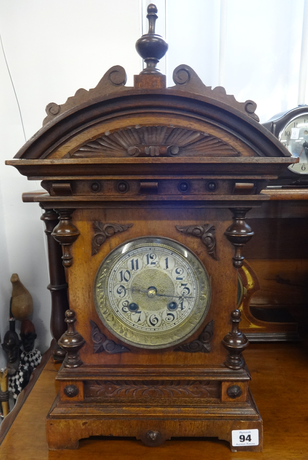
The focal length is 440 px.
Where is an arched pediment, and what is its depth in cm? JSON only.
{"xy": [138, 111], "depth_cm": 56.0}
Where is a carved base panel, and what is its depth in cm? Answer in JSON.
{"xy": [151, 421], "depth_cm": 60.9}
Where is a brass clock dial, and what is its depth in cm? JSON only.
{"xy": [152, 292], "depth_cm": 60.3}
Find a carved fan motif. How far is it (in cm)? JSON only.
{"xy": [155, 143], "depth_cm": 56.4}
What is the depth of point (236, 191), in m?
0.572
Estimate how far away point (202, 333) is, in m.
0.614
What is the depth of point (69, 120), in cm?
55.5
